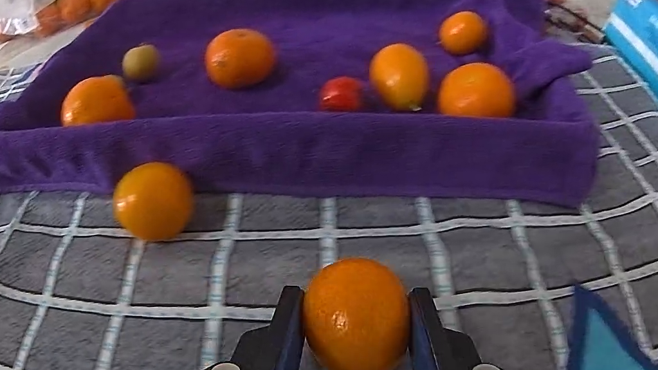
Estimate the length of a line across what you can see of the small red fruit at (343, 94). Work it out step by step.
Actual size ≈ 2.2 cm
Endpoints: (319, 94), (363, 94)
Apparent size = 363 - 319 = 44 px
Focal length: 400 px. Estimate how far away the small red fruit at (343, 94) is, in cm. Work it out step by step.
Distance = focal length · actual size / apparent size = 400 · 2.2 / 44 = 20.0 cm
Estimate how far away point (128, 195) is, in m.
0.14
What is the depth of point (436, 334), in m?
0.09
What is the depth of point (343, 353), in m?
0.10
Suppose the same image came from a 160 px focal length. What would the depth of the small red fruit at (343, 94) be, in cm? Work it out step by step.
Distance = focal length · actual size / apparent size = 160 · 2.2 / 44 = 8.0 cm
